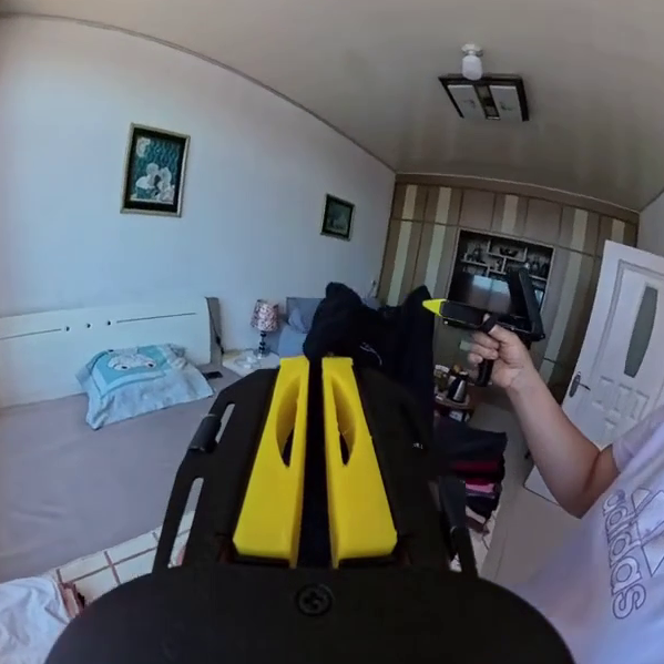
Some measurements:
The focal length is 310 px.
Answer this for the image: the point at (x=390, y=115) closer to the camera than the point at (x=114, y=338)? Answer: no
Is the gap between the camera and the point at (x=190, y=290) smaller than 3.9 feet? Answer: no
So how far away from us is the point at (x=349, y=113) in this picture? Answer: 9.6 feet
what is distance between the point at (x=522, y=460) and the point at (x=390, y=115) Answer: 13.1 feet
